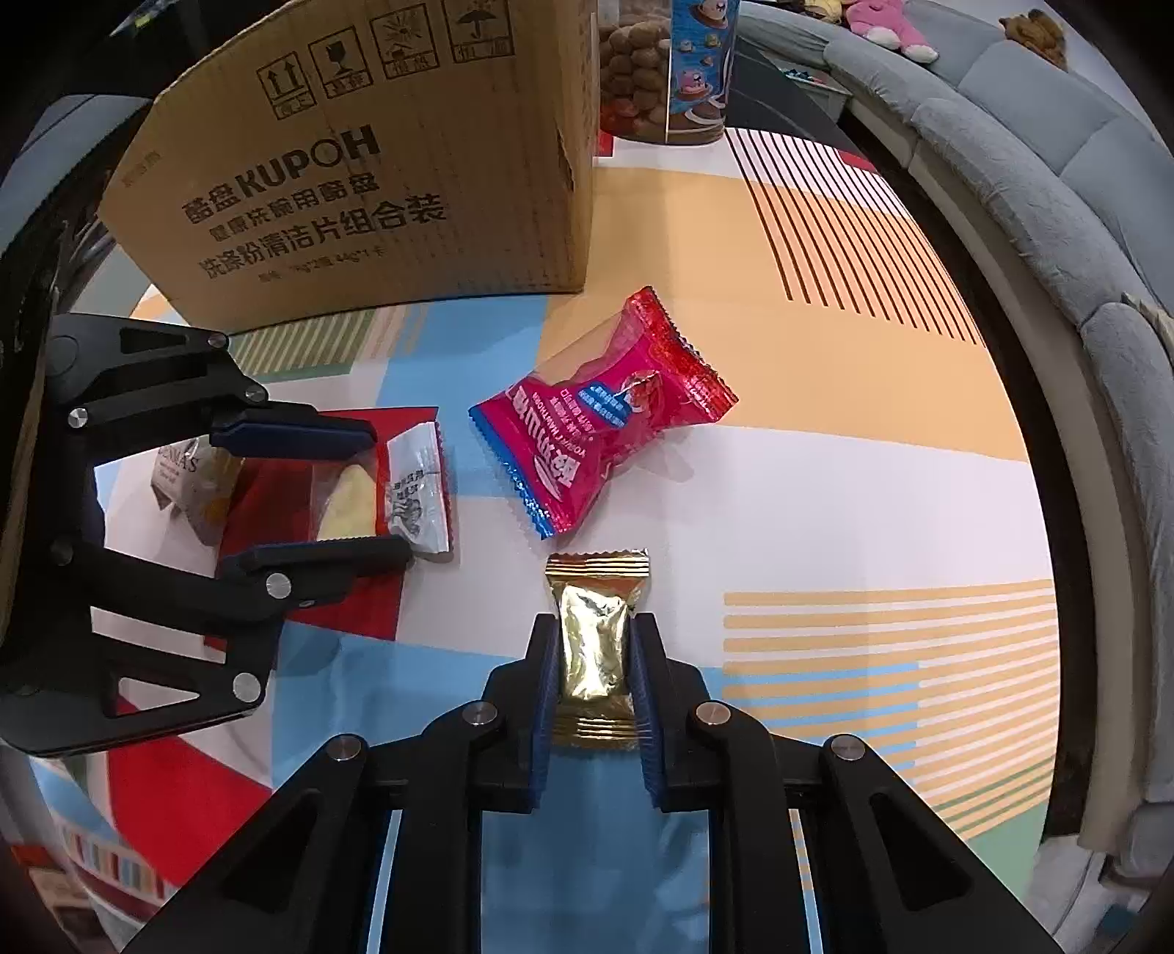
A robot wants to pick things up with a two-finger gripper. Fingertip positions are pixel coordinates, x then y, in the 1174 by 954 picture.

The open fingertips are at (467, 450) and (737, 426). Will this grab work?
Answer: Yes

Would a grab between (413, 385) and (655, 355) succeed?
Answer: No

